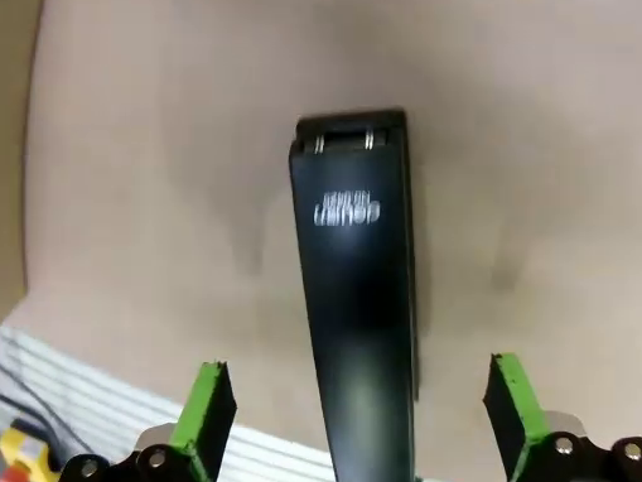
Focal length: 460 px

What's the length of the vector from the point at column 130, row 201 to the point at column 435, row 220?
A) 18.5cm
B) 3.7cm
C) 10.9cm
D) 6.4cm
C
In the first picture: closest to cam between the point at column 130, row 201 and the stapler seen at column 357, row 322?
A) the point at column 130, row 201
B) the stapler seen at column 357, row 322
B
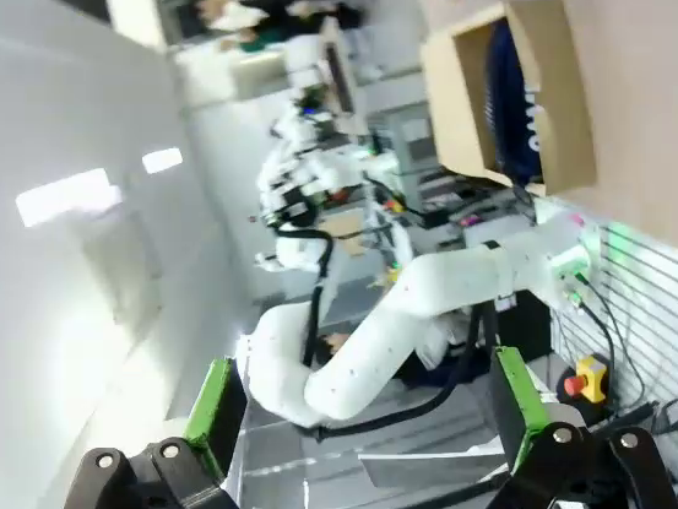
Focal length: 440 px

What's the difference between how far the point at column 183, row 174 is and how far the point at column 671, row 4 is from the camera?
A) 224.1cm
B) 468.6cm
B
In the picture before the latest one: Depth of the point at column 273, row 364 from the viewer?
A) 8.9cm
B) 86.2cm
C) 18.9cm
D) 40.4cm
C
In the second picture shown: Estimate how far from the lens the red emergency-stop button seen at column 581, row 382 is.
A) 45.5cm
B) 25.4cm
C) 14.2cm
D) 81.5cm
D
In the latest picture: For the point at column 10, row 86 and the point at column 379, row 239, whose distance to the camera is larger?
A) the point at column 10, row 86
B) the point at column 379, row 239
B
